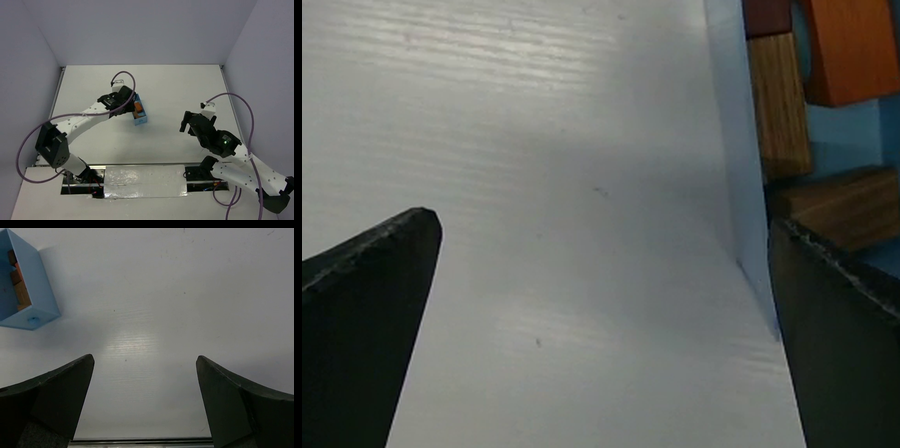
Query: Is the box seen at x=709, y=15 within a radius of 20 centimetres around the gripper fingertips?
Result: Yep.
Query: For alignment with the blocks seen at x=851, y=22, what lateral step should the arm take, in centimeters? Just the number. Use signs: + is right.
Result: +9.3
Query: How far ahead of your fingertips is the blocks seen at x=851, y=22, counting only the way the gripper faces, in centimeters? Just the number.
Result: 11.0
